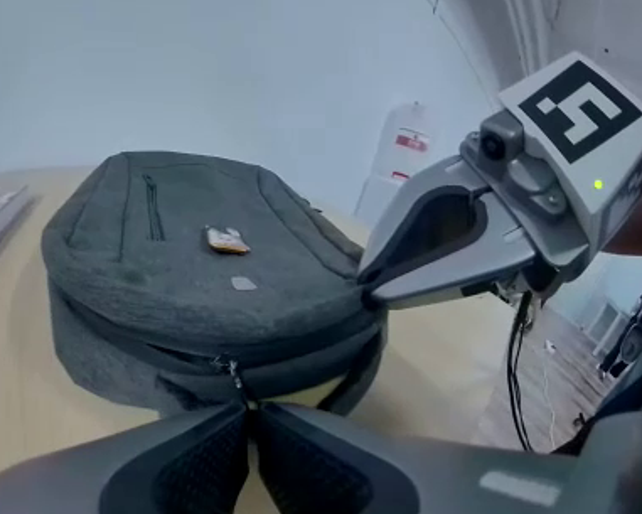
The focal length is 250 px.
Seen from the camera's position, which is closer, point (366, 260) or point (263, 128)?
point (366, 260)

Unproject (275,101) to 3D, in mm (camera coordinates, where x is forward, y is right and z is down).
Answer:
(928, -150, -615)

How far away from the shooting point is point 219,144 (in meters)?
0.857

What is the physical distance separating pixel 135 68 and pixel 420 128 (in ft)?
4.368

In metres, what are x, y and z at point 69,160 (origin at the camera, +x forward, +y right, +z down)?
(0.519, -0.739, -0.328)

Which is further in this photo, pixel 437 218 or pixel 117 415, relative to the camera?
pixel 437 218

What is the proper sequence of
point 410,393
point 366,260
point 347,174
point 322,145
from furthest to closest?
point 347,174, point 322,145, point 410,393, point 366,260

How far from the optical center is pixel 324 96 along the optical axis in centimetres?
107.0

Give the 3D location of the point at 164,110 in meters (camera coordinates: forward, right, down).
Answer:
(0.665, -0.472, -0.495)

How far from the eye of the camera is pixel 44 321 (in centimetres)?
11.8

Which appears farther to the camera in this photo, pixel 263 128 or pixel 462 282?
pixel 263 128

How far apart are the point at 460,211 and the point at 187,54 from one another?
0.908 metres

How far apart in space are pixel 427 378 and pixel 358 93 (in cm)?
131.9

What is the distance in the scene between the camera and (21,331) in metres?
0.100

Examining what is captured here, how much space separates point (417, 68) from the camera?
1.407 metres

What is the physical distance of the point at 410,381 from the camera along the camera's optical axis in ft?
0.747

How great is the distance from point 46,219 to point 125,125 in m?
0.551

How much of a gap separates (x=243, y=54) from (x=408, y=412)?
105.7cm

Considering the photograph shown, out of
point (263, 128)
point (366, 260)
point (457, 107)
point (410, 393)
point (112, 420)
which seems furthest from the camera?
point (457, 107)

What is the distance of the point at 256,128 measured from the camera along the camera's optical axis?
93.2cm

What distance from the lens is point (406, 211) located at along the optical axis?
18.0 centimetres

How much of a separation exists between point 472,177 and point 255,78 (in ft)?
3.104

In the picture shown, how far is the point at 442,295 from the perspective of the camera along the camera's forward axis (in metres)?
0.152
